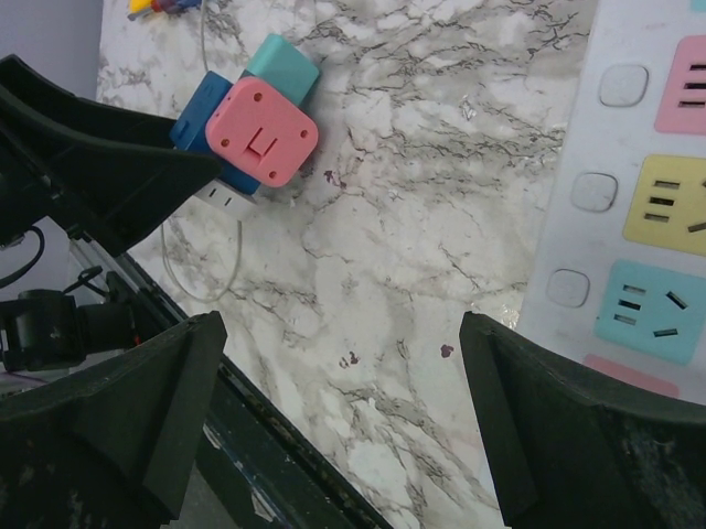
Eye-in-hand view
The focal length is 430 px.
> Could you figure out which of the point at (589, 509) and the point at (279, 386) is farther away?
The point at (279, 386) sits farther back.
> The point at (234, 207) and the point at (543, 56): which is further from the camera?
The point at (234, 207) is further away.
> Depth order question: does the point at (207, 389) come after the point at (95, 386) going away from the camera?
yes
